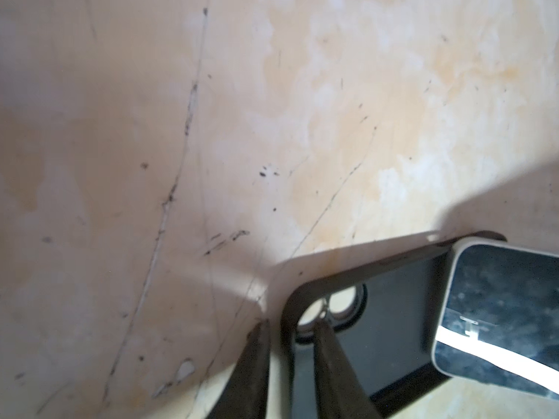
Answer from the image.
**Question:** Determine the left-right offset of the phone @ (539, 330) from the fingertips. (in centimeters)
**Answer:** 12 cm to the right.

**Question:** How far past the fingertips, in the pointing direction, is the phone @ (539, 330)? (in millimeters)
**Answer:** Roughly 16 mm.

